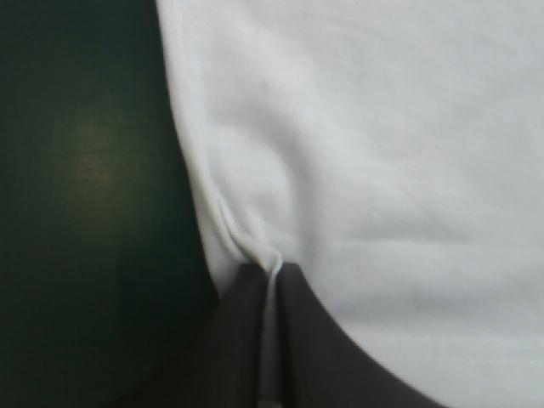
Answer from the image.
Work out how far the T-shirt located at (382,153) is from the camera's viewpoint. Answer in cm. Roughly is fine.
12

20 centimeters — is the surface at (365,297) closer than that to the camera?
Yes

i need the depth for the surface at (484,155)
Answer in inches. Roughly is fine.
5

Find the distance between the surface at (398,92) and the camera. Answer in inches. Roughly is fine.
5

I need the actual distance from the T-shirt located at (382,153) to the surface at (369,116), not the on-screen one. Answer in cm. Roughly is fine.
1

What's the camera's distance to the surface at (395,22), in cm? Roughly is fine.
12

